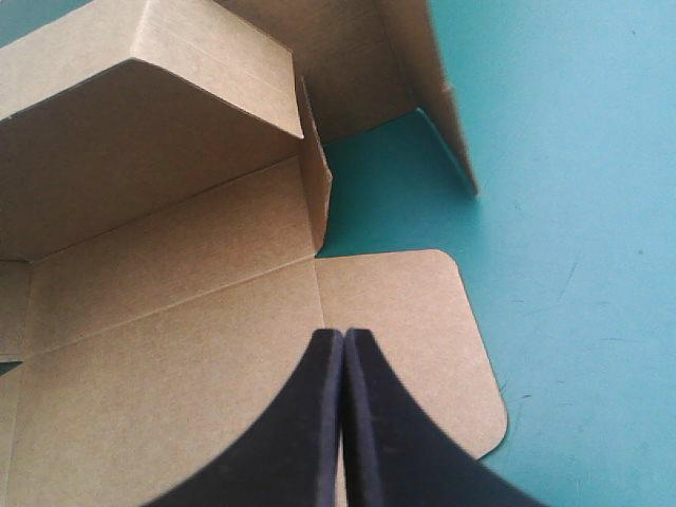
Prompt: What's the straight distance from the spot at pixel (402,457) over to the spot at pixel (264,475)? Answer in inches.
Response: 0.7

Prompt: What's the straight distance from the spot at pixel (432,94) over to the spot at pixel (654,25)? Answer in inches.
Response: 6.8

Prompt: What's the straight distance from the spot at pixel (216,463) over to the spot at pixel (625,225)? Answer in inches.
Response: 12.2

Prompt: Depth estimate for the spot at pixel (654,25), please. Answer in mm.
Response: 365

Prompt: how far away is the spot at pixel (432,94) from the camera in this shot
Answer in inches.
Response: 13.1

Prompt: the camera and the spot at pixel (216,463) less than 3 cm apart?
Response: No

